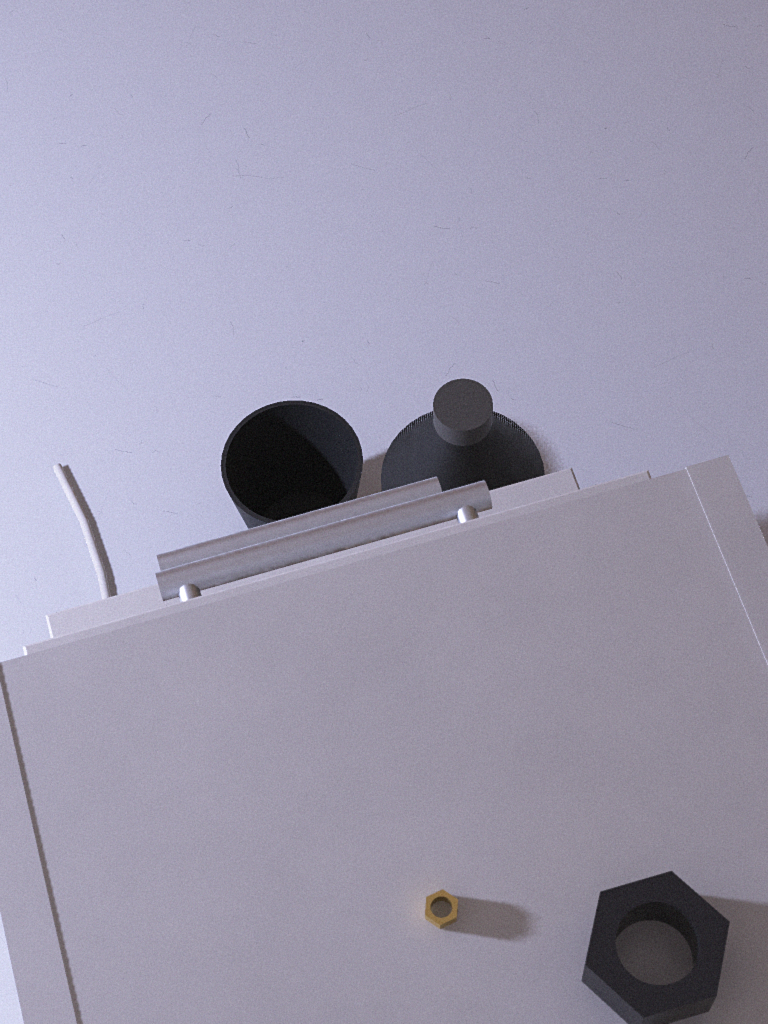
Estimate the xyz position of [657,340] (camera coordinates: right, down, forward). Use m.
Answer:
(0.188, -0.118, 1.376)

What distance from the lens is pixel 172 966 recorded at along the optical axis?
1.979 ft

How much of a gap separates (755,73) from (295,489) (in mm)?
478

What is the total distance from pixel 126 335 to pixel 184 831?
0.810 meters

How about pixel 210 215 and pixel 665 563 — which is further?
pixel 210 215

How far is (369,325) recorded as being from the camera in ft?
4.558

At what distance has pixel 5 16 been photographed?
5.001 feet

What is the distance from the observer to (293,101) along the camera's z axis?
147.9cm

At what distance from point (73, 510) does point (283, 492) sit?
0.140 metres

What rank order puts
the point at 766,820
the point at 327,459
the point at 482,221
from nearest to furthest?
the point at 766,820, the point at 327,459, the point at 482,221

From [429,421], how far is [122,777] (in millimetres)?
436

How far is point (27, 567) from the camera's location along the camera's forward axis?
4.313 feet

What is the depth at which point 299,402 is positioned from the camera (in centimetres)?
125.1

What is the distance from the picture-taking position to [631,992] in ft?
1.886

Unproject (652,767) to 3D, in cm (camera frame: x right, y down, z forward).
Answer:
(8.4, 8.0, 62.6)

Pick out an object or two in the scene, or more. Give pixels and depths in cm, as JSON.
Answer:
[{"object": "nut", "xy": [441, 897], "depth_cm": 60.6}]

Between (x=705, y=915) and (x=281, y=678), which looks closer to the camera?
(x=705, y=915)

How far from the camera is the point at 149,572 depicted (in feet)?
4.297
